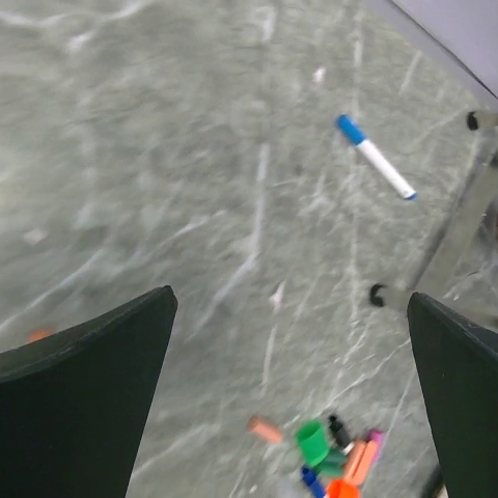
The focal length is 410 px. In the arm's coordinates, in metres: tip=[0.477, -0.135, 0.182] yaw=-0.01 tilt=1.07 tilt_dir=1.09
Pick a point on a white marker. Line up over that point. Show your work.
White marker: pixel (351, 130)
Going straight down, the gripper lands at: (148, 278)
Offset right in the picture ≈ 0.173 m
Offset up in the picture ≈ 0.133 m
Picture right, in the arm's axes = (cos(yaw), sin(yaw)) = (cos(-0.01), sin(-0.01)) = (1.000, -0.010)
Picture up, in the arm's axes = (-sin(yaw), cos(yaw)) = (0.010, 1.000)
Move = offset right * picture right + offset up * picture up = 0.173 * (1.000, -0.010) + 0.133 * (0.010, 1.000) = (0.174, 0.131) m
Goal = tip + move = (0.477, -0.135) + (0.174, 0.131) = (0.651, -0.004) m
Length of the move = sqrt(0.174^2 + 0.131^2) = 0.218 m
Lined up before moving (within 0.02 m)? 0.218 >= 0.02, so no
